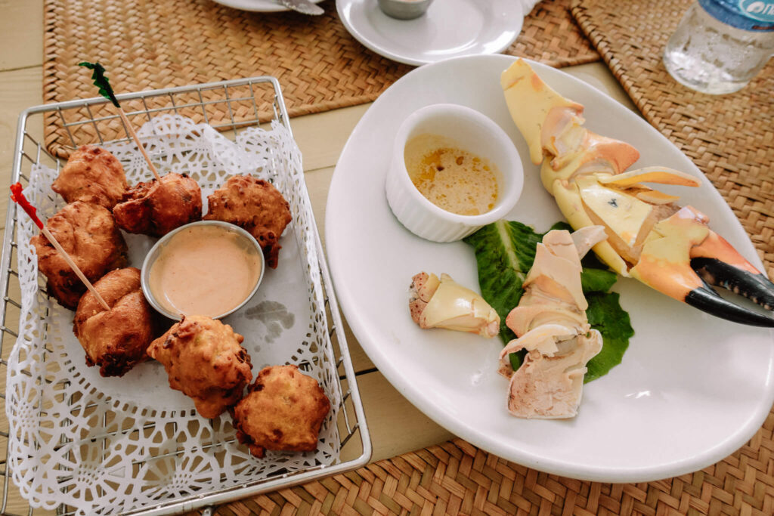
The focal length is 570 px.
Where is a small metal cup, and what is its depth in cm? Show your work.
Location: (168, 239)
Edge pixels: (140, 281), (259, 247)
Size in pixels = √((259 − 140)² + (281 − 247)²) = 124 px
Real size ≈ 6.6 cm
Depth = focal length × real size / size in pixels = 570 × 6.6 / 124 = 30.3 cm
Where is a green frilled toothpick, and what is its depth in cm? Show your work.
Location: (112, 98)
Edge pixels: (88, 61), (160, 180)
Size in pixels = √((160 − 88)² + (180 − 61)²) = 139 px
Real size ≈ 6.4 cm
Depth = focal length × real size / size in pixels = 570 × 6.4 / 139 = 26.2 cm
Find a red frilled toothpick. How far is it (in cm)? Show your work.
Location: (51, 238)
Edge pixels: (10, 186), (108, 310)
Size in pixels = √((108 − 10)² + (310 − 186)²) = 158 px
Real size ≈ 6.5 cm
Depth = focal length × real size / size in pixels = 570 × 6.5 / 158 = 23.4 cm
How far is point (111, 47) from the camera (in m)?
0.418
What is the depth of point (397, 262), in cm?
31.7
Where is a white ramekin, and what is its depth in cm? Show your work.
Location: (469, 140)
Edge pixels: (411, 230), (488, 119)
Size in pixels = √((488 − 411)² + (230 − 119)²) = 135 px
Real size ≈ 7.7 cm
Depth = focal length × real size / size in pixels = 570 × 7.7 / 135 = 32.5 cm
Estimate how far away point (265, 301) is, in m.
0.319
